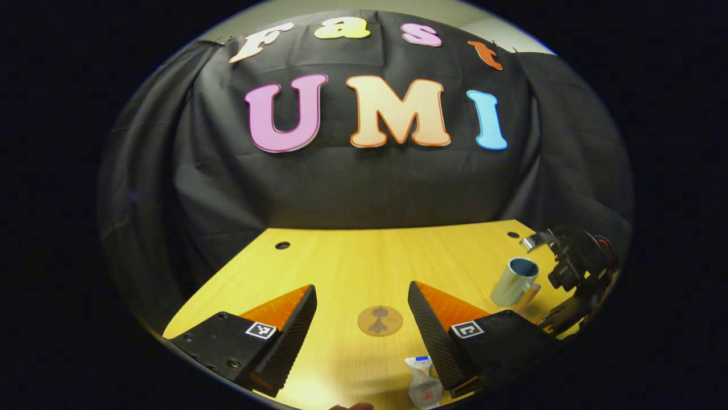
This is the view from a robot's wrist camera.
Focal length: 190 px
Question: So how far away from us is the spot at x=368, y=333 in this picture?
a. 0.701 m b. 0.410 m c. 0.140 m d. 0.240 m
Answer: d

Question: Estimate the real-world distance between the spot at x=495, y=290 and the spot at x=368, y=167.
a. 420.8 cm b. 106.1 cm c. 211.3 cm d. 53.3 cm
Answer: d

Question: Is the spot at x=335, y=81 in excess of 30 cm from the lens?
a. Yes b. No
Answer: a

